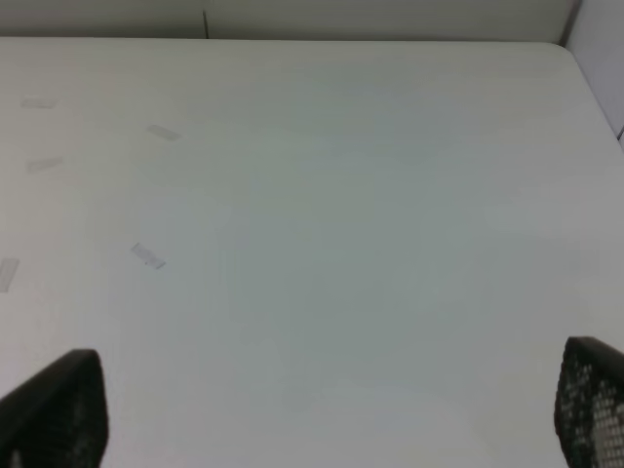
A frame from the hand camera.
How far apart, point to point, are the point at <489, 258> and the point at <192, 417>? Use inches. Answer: Somewhere around 8.9 inches.
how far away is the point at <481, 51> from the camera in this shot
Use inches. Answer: Roughly 23.5 inches from the viewpoint.
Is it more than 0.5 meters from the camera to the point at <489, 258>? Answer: no
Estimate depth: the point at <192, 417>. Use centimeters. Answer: It's about 33.5 centimeters away.
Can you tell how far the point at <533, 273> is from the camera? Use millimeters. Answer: The point at <533, 273> sits about 413 millimeters away.
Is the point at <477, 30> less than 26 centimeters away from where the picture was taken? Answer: no
